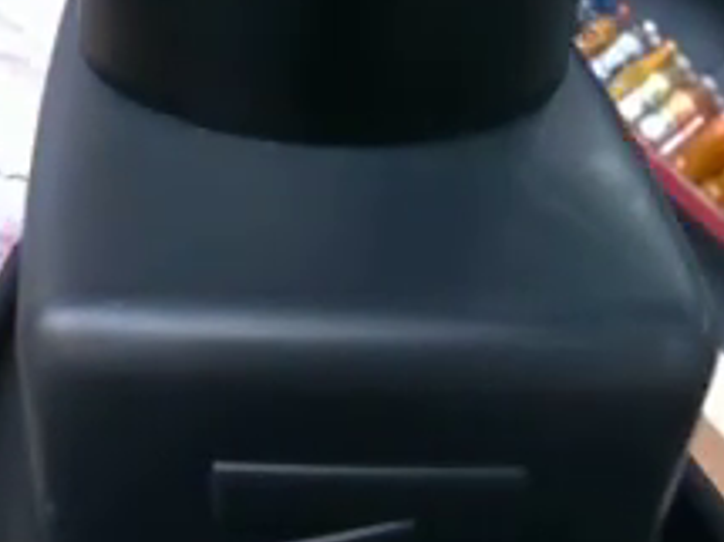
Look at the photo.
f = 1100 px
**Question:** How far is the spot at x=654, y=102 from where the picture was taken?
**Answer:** approx. 98.1 inches

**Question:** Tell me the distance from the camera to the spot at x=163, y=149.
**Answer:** approx. 2.6 inches

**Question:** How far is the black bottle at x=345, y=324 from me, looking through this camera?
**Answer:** approx. 2.3 inches

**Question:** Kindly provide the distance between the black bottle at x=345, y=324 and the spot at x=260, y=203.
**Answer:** approx. 0.4 inches

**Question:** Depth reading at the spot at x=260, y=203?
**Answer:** approx. 2.5 inches

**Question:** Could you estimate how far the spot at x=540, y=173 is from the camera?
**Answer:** approx. 2.7 inches

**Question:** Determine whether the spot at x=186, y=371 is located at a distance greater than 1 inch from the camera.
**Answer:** yes

